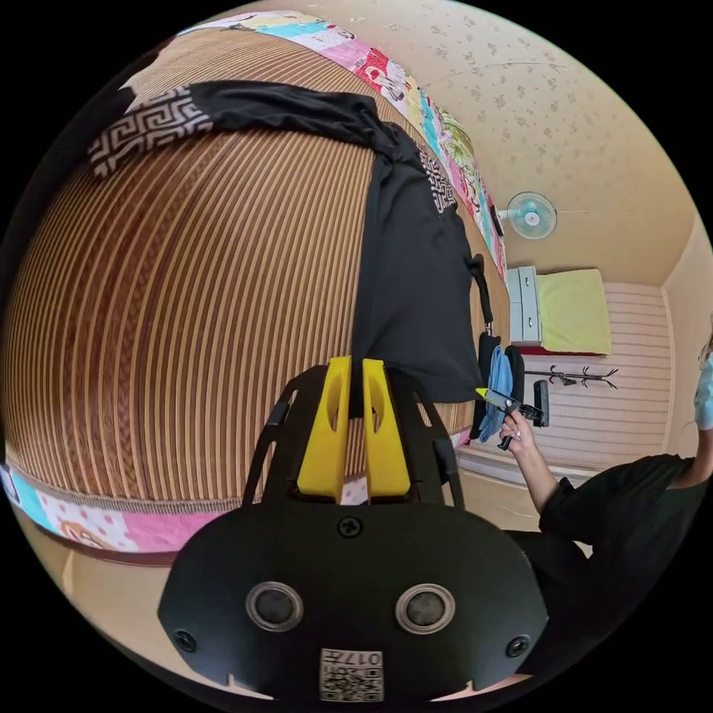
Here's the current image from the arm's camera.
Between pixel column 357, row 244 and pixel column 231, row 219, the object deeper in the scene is pixel column 357, row 244.
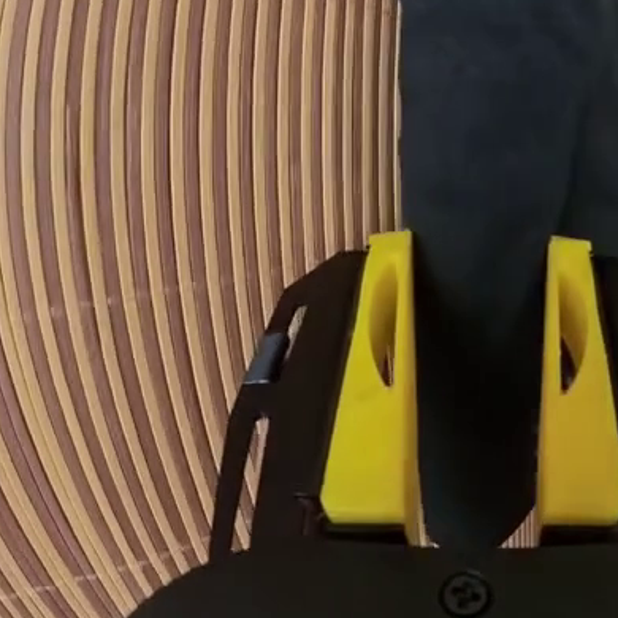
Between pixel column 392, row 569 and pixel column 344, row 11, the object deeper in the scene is pixel column 344, row 11.
